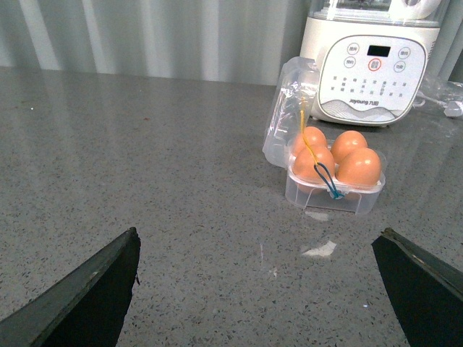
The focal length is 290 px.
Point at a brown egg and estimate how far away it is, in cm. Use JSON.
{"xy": [359, 170], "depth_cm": 29.3}
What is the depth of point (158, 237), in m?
0.268
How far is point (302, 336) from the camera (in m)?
0.195
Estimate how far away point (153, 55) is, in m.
0.740
